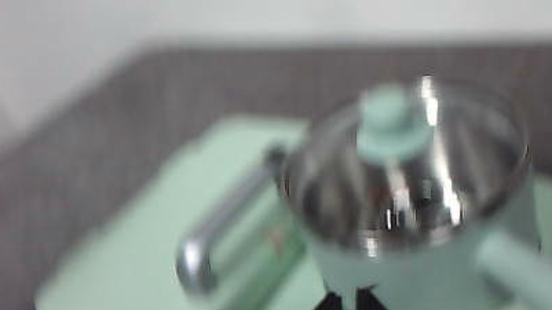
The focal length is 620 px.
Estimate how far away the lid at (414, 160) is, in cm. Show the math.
Physical size ~ 15.2 cm
Endpoints: (303, 224), (510, 105)
Apparent size = sqrt((510 - 303)**2 + (224 - 105)**2) = 239 px
Depth = focal length * physical size / apparent size = 620 * 15.2 / 239 = 39.4 cm
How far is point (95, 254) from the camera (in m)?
0.491
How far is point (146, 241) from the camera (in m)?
0.485
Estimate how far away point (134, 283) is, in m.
0.449
